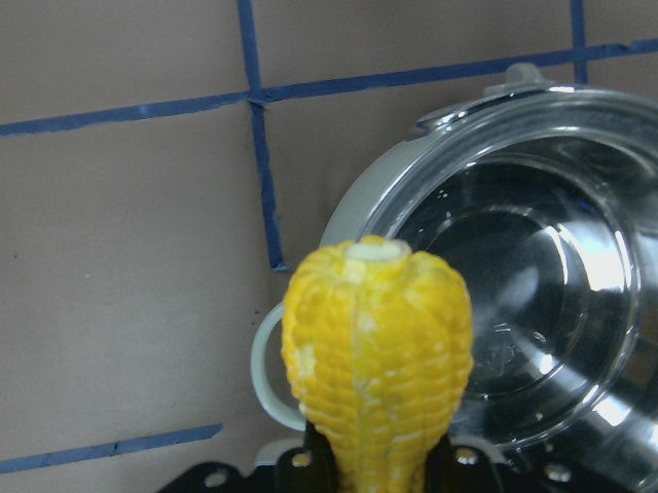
**Not the pixel distance, the real one: how far is the point at (46, 308) from the point at (463, 352)? Round it.**
13 inches or so.

**camera distance: the point at (463, 352) less than the point at (63, 434)?**
yes

**How much further from the camera does the point at (181, 175) appear to be than the point at (371, 332)? Round it.**
9 inches, approximately.

**At what distance from the camera does the point at (119, 90) appear? Round it.**
13 inches, roughly.

